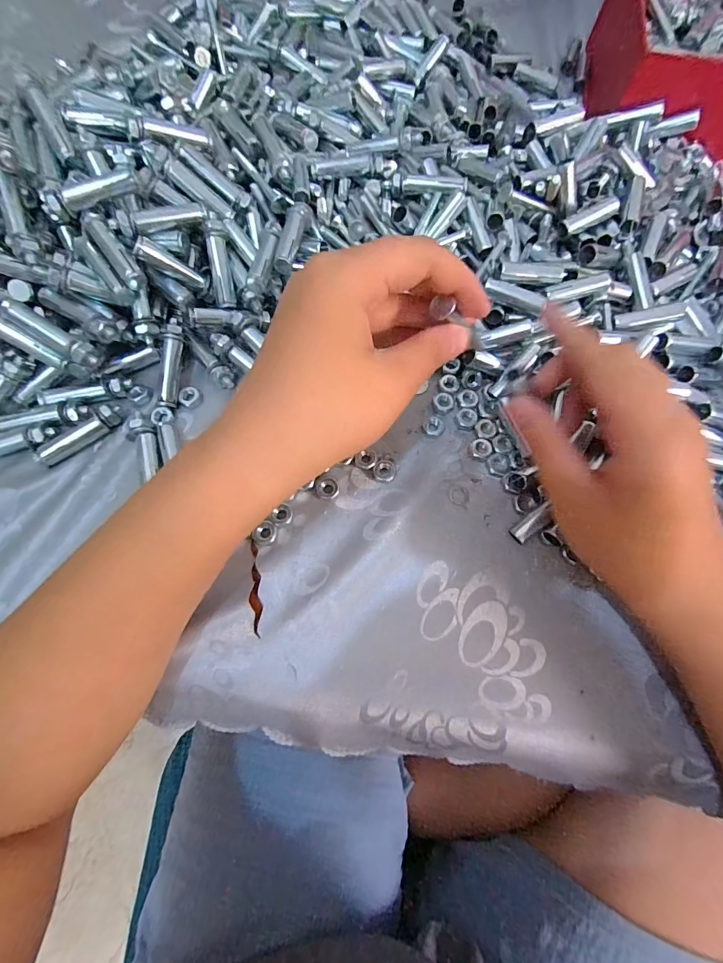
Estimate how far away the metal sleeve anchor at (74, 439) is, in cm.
24.2
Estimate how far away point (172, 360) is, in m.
0.247
